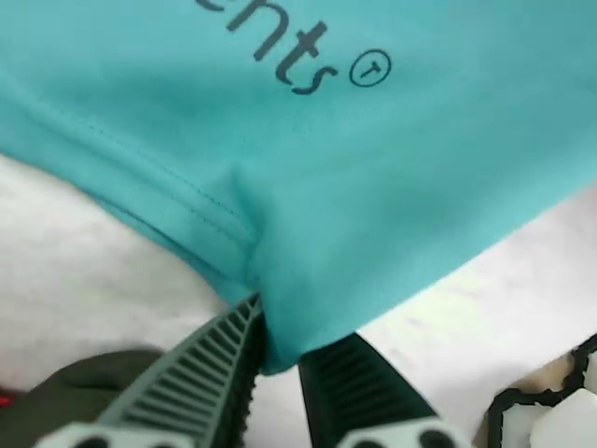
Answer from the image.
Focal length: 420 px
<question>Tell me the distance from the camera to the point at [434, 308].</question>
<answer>7.3 inches</answer>
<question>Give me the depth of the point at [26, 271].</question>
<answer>5.6 inches</answer>
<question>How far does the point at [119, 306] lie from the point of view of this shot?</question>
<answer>6.1 inches</answer>
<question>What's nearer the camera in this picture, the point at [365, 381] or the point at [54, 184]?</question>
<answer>the point at [365, 381]</answer>
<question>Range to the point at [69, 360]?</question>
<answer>6.5 inches</answer>
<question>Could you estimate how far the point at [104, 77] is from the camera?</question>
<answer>4.3 inches</answer>
